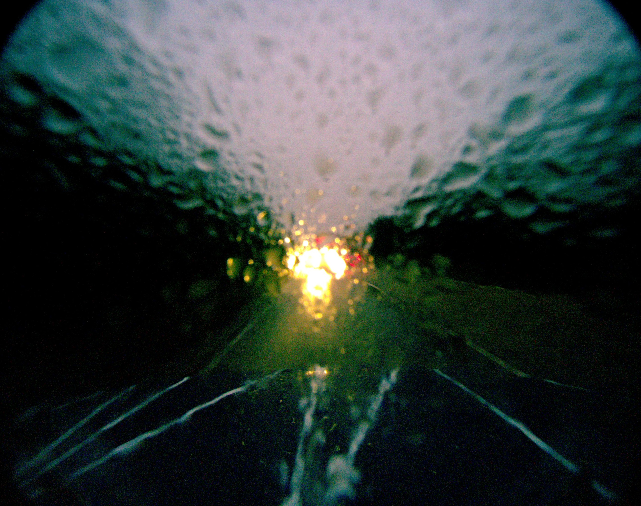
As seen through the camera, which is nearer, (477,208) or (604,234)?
(604,234)

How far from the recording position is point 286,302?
25.7 ft

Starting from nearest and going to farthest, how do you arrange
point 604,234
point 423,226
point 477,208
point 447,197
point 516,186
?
point 604,234 → point 516,186 → point 477,208 → point 447,197 → point 423,226

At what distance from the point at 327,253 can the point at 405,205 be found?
26182 millimetres

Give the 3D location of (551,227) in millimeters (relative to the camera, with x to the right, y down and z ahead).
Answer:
(12896, -1587, 12653)

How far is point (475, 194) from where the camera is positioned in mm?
18765

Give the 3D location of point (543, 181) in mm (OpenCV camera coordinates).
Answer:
(15027, -4989, 15235)

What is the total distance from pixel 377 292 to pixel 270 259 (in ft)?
83.5

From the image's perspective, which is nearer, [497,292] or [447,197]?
[497,292]

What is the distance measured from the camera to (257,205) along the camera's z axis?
179 ft

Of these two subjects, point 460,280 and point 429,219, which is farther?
point 429,219

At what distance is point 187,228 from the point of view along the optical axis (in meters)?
16.9

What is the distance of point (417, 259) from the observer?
24.5 metres

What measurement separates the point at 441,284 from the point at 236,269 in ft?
54.5

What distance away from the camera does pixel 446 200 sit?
2056cm

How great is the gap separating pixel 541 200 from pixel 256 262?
23697 millimetres

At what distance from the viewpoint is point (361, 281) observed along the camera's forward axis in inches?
494

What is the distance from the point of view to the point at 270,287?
1180cm

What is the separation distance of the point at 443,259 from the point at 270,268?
23879 mm

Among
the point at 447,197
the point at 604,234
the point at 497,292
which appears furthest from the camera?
the point at 447,197

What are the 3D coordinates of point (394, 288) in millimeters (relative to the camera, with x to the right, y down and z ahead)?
(3169, 1447, 9774)

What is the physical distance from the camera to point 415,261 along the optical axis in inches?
922

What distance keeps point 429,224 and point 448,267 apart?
765cm
